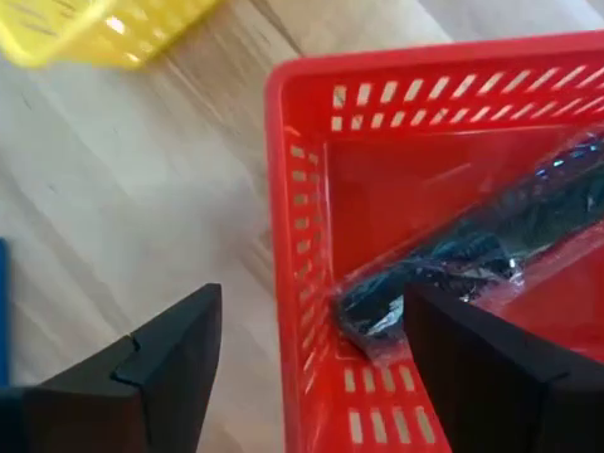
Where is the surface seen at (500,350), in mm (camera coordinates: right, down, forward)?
(33, 21, 69)

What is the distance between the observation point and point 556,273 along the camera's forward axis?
16.1cm

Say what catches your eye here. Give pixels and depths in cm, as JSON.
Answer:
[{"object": "red basket", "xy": [438, 189], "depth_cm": 16.0}]

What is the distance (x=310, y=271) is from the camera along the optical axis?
5.17 inches

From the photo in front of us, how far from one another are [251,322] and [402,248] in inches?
2.65

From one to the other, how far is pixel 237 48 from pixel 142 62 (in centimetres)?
3.8

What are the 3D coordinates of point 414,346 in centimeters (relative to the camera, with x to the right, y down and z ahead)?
(2.7, 2.9, 10.0)

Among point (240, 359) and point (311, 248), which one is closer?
point (311, 248)

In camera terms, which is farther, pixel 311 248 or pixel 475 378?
pixel 311 248

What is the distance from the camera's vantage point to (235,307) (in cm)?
16.7

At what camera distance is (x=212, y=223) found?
16.6cm

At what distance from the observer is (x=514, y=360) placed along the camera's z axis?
0.066m

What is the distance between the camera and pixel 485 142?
0.158 meters

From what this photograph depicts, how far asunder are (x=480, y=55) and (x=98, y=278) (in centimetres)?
15.8

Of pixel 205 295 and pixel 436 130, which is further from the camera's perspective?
pixel 436 130

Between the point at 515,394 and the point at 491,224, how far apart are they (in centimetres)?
9.2

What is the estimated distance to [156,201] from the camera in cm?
16.6

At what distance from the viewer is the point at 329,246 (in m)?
0.162
